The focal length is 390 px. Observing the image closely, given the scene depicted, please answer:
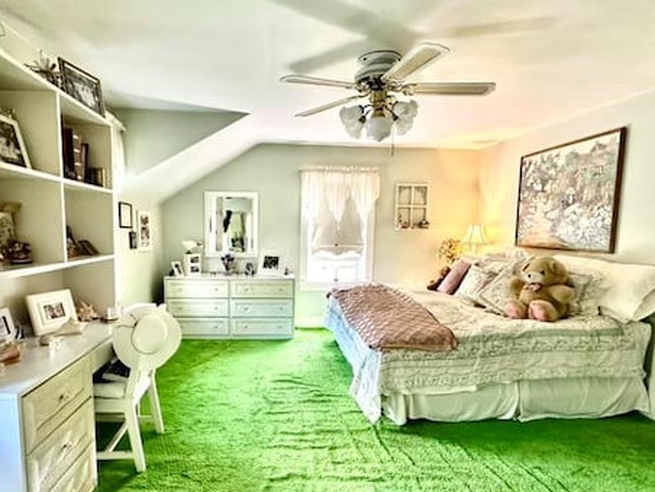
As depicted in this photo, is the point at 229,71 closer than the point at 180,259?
Yes

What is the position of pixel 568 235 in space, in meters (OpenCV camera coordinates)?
(2.05, -0.07, 3.67)

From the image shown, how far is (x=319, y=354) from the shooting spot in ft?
12.6

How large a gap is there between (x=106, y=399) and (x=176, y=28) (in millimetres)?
1867

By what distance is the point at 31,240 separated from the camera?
66.4 inches

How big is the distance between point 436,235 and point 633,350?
2511 mm

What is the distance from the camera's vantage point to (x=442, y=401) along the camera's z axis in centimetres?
259

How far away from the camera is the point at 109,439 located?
2.14m

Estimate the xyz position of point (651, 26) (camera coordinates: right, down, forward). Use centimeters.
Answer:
(148, -101, 208)

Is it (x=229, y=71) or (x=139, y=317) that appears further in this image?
(x=229, y=71)

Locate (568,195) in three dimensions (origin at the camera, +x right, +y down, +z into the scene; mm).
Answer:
(2046, -419, 3677)

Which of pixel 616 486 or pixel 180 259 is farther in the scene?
pixel 180 259

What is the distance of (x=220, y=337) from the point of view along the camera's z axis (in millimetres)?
4179

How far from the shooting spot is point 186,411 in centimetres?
253

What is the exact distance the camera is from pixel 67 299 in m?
2.02

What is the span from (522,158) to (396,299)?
2140mm

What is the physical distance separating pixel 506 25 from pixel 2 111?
2.29 m

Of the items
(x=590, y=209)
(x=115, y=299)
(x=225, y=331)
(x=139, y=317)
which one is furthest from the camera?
(x=225, y=331)

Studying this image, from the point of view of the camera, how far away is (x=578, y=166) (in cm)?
358

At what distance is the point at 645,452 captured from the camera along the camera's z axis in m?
2.41

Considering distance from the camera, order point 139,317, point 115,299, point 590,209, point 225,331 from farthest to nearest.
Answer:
point 225,331 → point 590,209 → point 115,299 → point 139,317

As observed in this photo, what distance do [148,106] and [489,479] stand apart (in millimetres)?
3487

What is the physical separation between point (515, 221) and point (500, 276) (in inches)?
45.7
